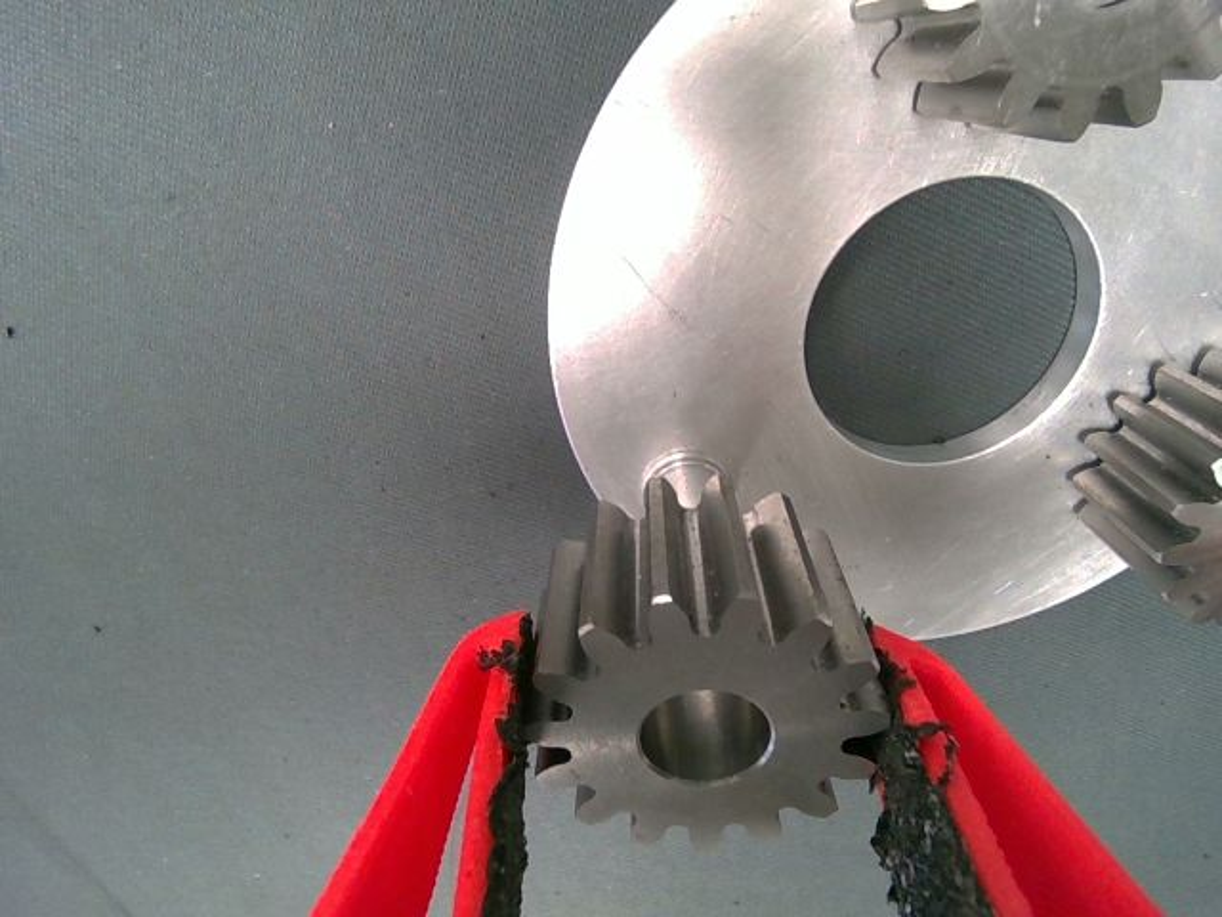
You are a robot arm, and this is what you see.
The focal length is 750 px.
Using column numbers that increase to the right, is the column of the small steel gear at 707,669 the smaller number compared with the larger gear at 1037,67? yes
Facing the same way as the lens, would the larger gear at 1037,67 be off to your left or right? right
